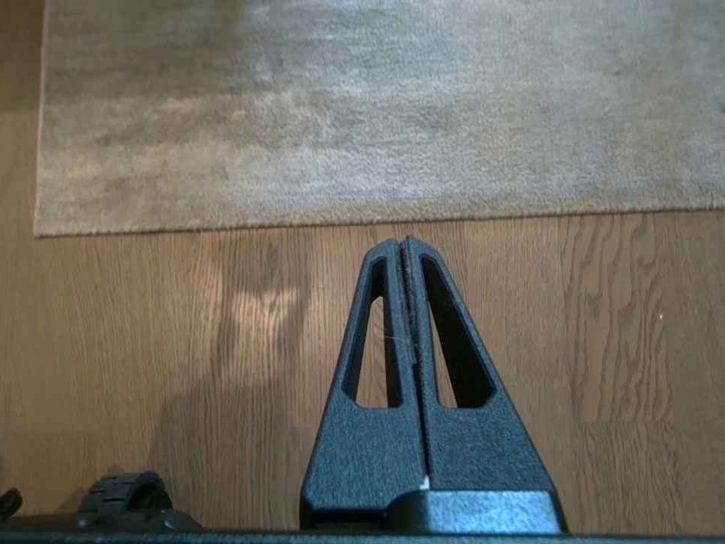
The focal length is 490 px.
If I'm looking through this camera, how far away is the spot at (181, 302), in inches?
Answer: 26.3in
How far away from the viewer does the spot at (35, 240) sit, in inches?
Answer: 27.2in
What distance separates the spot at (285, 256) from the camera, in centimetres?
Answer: 66.6cm
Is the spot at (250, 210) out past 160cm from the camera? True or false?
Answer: false
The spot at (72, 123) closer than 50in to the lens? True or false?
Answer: true
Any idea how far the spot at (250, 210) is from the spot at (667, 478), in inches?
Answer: 25.1in
